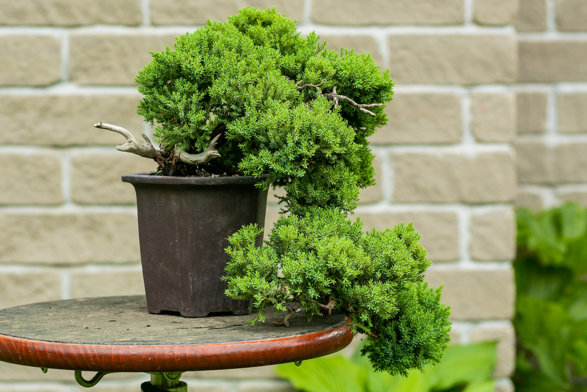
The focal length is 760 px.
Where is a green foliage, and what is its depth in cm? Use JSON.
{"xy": [309, 171], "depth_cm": 88.8}
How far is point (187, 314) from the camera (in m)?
0.905
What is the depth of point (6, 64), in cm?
140.3
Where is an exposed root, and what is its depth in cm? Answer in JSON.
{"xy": [132, 142], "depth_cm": 89.1}
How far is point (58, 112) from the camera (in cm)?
141.3
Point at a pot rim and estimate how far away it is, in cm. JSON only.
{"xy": [191, 180], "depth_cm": 87.0}
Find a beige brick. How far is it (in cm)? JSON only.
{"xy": [453, 58], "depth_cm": 143.2}
